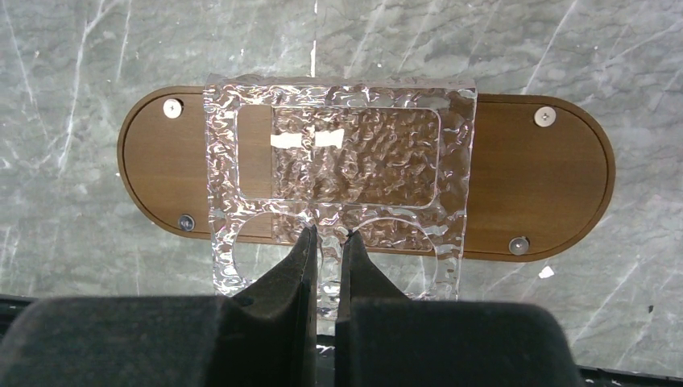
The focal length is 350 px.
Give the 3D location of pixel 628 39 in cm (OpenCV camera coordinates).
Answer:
(16.7, -9.1, 20.5)

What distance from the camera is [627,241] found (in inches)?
9.21

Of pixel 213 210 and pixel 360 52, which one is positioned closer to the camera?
pixel 213 210

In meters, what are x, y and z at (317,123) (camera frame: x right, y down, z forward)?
(-0.011, -0.026, 0.133)

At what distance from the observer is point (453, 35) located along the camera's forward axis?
8.49 inches

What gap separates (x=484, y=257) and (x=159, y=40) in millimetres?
260

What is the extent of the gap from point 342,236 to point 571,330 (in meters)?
0.218

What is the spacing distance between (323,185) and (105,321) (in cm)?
10.8

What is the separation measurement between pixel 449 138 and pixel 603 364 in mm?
249

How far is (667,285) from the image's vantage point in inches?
9.38

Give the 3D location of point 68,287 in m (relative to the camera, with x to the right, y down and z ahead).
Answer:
(-0.240, 0.082, 0.297)

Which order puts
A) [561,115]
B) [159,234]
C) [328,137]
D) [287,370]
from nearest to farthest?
[287,370]
[328,137]
[561,115]
[159,234]

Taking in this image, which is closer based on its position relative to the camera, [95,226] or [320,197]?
[320,197]

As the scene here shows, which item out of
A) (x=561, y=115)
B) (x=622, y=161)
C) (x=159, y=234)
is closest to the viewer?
(x=561, y=115)

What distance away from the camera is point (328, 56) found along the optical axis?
227mm

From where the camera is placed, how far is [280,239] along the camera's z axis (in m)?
0.145

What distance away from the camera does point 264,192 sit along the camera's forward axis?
0.141 m

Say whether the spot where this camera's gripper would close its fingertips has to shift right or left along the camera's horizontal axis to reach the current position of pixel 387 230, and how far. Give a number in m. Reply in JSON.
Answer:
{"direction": "right", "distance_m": 0.021}

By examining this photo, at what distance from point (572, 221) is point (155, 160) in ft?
0.869

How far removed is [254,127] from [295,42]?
0.386ft

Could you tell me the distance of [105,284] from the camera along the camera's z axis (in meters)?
0.291

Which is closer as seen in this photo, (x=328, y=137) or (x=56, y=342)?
(x=56, y=342)

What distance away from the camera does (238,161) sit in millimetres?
138

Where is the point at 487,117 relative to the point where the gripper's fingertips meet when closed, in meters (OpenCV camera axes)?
(0.086, -0.061, 0.050)

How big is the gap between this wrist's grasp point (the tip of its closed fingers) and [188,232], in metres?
0.138

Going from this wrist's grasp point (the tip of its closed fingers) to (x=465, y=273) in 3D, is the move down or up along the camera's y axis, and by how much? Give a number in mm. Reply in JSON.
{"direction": "down", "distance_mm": 41}

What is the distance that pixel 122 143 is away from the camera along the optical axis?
0.751ft
